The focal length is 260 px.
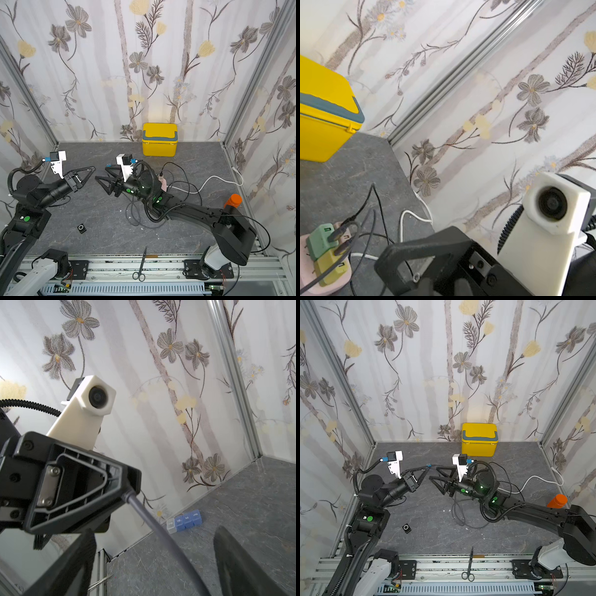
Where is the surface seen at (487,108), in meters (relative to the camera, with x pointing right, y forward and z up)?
(0.140, 0.924, 0.132)

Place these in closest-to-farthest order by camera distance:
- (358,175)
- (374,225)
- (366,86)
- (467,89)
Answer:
(374,225)
(358,175)
(366,86)
(467,89)

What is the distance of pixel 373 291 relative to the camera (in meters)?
0.534

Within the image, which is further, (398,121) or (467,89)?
(398,121)

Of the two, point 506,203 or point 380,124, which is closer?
point 506,203

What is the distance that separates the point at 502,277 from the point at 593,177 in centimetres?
70.3

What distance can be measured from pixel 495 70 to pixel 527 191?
31.64 inches

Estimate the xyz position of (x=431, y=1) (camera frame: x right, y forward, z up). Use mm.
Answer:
(-43, 691, 369)

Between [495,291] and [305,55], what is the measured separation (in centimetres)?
63.6

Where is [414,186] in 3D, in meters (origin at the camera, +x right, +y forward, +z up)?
(-0.132, 1.020, -0.140)

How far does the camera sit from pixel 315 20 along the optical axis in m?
0.557

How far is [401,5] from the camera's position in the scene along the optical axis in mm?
648

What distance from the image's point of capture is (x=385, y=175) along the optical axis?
840 mm

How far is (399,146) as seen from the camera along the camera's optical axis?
1066 millimetres

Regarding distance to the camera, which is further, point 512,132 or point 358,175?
point 512,132

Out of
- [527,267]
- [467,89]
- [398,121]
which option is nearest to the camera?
[527,267]

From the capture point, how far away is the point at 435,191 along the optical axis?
0.979 metres

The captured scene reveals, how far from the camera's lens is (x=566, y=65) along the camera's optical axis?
821 mm

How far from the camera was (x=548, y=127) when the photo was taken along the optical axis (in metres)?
0.828

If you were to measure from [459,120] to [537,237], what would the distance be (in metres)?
0.803

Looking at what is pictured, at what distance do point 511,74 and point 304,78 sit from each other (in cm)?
64.4

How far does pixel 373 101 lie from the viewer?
85.6 centimetres

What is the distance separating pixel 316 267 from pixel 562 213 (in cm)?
41.8
